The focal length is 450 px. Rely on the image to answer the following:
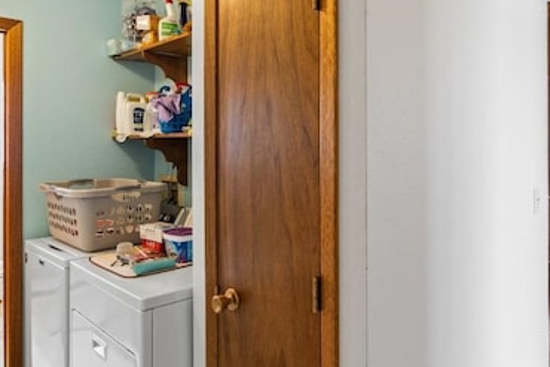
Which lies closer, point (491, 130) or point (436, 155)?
point (436, 155)

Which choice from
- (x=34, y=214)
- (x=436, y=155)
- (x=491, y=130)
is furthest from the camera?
(x=34, y=214)

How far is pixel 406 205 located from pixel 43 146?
7.35 feet

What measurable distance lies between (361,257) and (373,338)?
19cm

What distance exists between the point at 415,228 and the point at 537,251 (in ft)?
3.47

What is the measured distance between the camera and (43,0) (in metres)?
2.62

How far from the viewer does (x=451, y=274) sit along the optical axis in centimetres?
129

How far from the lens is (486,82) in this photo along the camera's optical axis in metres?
1.43

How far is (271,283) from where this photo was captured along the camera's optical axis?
1304 mm

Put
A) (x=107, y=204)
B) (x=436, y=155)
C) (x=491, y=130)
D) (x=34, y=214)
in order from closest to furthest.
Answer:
1. (x=436, y=155)
2. (x=491, y=130)
3. (x=107, y=204)
4. (x=34, y=214)

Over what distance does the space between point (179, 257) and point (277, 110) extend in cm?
95

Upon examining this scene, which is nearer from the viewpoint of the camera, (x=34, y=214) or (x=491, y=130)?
(x=491, y=130)

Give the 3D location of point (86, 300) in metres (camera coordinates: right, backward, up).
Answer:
(-0.72, -1.91, -0.45)

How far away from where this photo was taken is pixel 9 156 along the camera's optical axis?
2.58 metres

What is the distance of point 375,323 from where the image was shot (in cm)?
107

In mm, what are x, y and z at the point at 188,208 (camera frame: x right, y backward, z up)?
(-440, -2449, -127)

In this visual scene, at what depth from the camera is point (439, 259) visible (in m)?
1.24

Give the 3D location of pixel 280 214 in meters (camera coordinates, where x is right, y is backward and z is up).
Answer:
(0.02, -1.26, -0.08)

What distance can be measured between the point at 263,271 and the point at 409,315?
43cm

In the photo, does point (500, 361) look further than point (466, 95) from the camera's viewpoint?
Yes

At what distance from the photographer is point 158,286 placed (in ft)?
5.49

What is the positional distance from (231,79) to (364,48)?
54cm

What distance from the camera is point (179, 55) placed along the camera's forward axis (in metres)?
2.60
